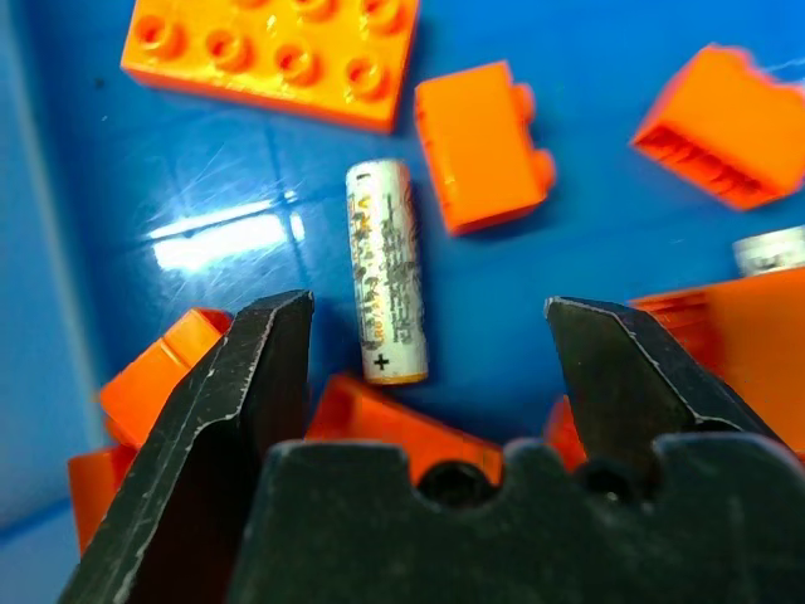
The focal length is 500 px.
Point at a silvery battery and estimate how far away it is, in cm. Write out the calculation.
Location: (386, 271)
Opposite edges: (375, 161), (397, 384)
Apparent size = √((397 − 375)² + (384 − 161)²) = 224 px
Physical size ≈ 4.6 cm
Distance from the camera = focal length × physical size ÷ apparent size = 500 × 4.6 ÷ 224 = 10.3 cm
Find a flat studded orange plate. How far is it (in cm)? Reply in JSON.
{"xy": [271, 49], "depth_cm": 10.5}
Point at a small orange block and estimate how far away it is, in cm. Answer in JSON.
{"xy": [482, 145], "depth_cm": 9.9}
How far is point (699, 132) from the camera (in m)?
0.097
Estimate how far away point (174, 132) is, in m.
0.114
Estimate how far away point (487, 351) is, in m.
0.109
